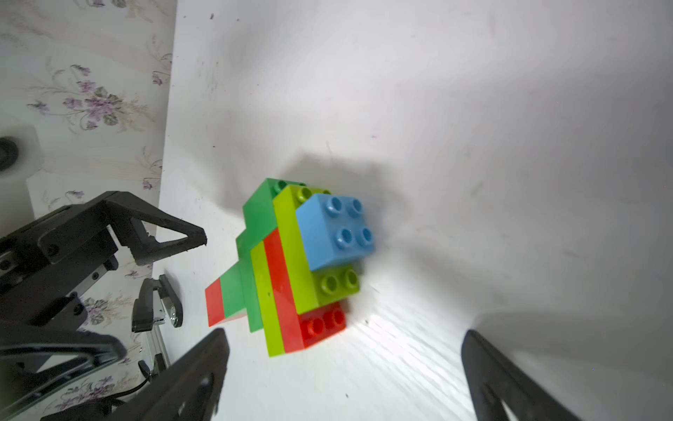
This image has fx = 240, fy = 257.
Query: How do I reposition the tool tip sideways and up or down so it's aimed at the small blue lego brick @ [337, 237], in cm? Format: JSON Count right and up as positive.
Result: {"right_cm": -0.2, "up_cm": 2.7}
Query: In the direction the gripper is pointing, how far off is the green block @ [258, 253], in cm? Format: JSON
Result: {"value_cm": 5.8}
Query: Tell me if the green block @ [258, 253] is further right than the fingers. Format: JSON
Result: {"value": false}
Query: how far in front of the tool tip is the small blue lego brick @ [337, 237], along the approach
In cm, please. Format: JSON
Result: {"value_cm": 3.1}
